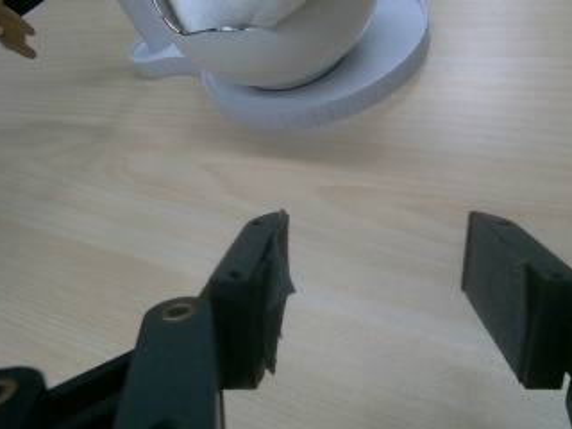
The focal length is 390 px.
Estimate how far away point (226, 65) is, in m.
0.213
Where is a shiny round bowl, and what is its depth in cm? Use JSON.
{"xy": [276, 58], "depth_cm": 20.5}
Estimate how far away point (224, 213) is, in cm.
21.6
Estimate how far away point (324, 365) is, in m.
0.155
